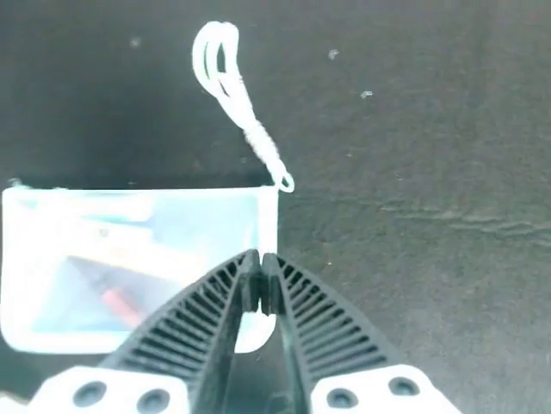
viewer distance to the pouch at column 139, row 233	34 centimeters
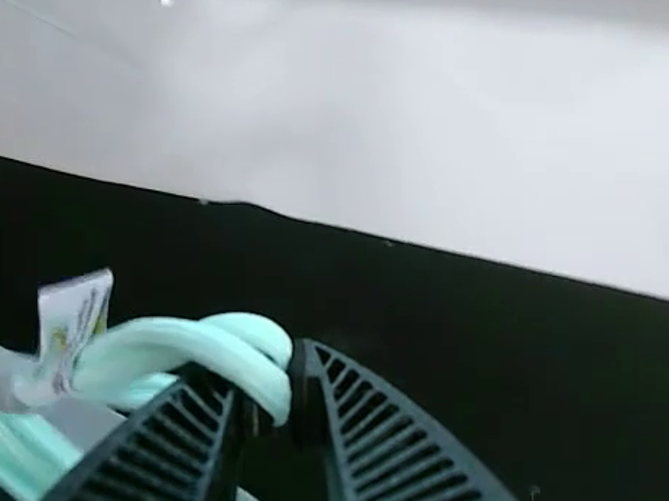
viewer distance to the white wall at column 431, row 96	44 centimeters
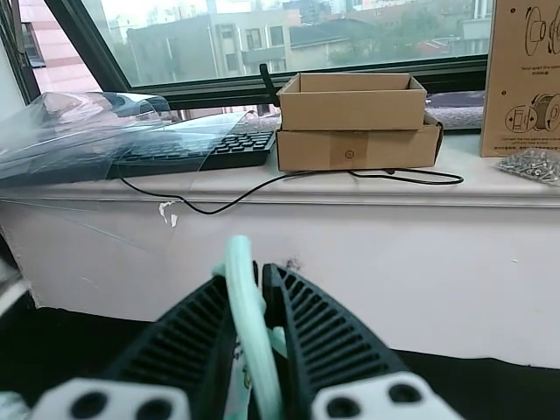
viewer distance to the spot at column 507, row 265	45 centimeters
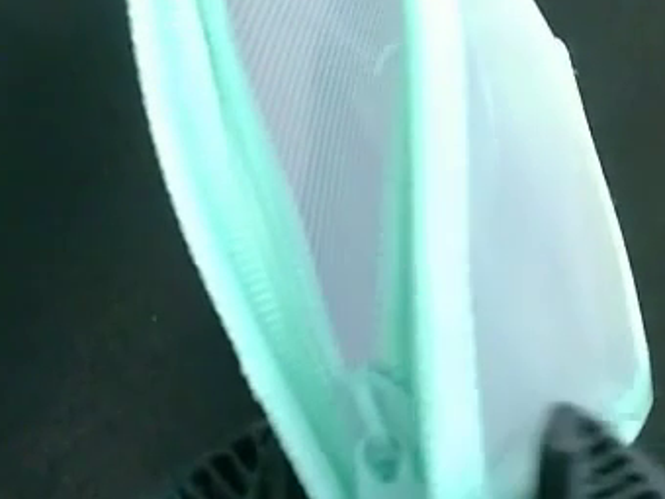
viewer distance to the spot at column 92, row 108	39 centimeters
